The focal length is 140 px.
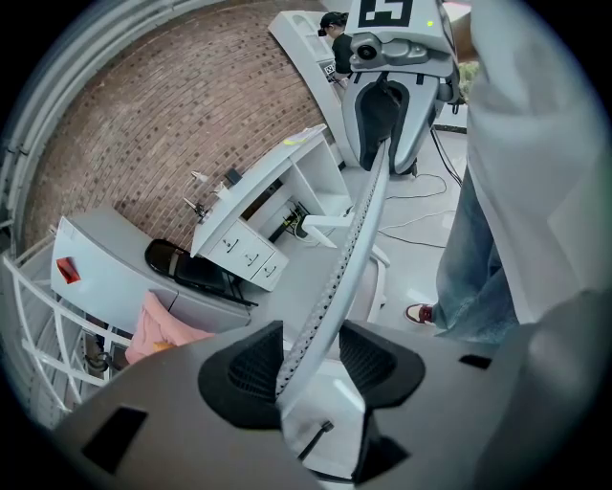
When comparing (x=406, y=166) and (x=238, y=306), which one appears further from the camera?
(x=238, y=306)

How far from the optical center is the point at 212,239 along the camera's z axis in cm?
77.3

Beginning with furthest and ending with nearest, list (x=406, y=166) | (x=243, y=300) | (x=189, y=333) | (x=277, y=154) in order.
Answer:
(x=243, y=300), (x=277, y=154), (x=189, y=333), (x=406, y=166)

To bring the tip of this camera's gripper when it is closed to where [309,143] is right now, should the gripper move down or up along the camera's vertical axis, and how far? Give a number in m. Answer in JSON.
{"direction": "up", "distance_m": 0.753}

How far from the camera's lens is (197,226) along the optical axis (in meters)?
1.035

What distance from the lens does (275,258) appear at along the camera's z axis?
3.690 ft

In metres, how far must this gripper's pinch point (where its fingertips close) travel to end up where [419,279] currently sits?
0.923

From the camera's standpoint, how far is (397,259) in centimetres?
86.9

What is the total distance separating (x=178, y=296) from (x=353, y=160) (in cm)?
217.8

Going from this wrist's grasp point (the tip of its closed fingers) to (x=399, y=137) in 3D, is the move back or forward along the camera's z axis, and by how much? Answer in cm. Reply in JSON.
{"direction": "back", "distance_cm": 1.9}

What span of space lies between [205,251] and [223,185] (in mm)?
571

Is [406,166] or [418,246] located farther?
[418,246]

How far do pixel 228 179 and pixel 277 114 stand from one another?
815 mm

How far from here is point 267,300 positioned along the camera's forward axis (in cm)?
124.0

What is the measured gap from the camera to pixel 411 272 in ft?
2.570

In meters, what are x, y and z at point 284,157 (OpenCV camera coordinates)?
(-0.150, -0.564, 0.815)

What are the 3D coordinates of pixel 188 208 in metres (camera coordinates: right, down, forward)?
(-1.038, -0.337, 1.018)

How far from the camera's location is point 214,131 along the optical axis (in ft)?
2.885

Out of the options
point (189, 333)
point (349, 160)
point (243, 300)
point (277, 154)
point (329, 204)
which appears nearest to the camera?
point (189, 333)

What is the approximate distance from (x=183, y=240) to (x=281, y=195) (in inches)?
40.97

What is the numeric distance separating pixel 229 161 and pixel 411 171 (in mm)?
1695

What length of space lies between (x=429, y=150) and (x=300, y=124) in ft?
4.824

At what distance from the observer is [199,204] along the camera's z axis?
3.007 feet

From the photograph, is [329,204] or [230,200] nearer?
[230,200]

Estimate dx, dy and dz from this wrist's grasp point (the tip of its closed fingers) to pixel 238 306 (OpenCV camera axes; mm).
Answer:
(-634, 484, 1055)

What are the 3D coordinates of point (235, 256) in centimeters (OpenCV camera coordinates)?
(-49.2, 6.8, 91.3)

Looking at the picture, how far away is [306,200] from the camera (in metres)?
1.298
